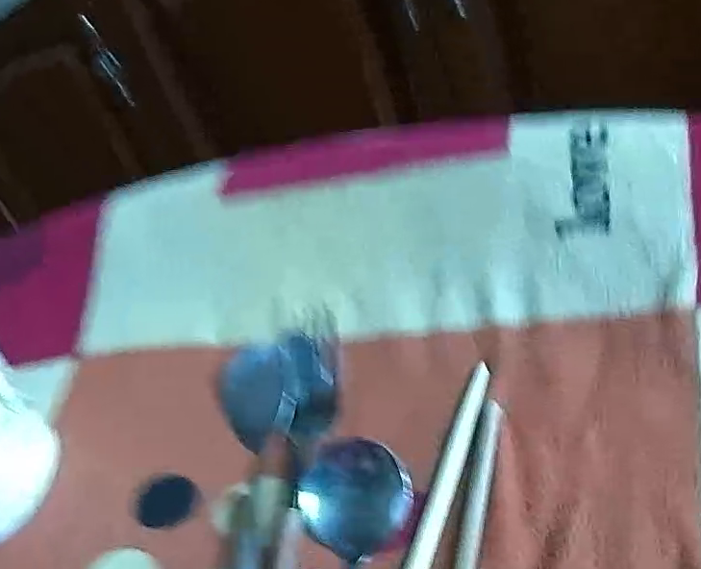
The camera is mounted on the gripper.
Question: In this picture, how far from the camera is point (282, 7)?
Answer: The camera is 64.4 centimeters from point (282, 7).

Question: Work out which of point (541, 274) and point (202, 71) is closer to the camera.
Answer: Point (541, 274), I think.

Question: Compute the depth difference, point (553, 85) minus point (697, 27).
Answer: Roughly 10.7 centimeters.

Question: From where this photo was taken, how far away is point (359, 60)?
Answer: The depth is 67.3 centimeters.

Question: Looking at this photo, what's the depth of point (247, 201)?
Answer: It's about 32.6 centimeters away.

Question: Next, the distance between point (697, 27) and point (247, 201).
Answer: Straight line: 51.8 centimeters.

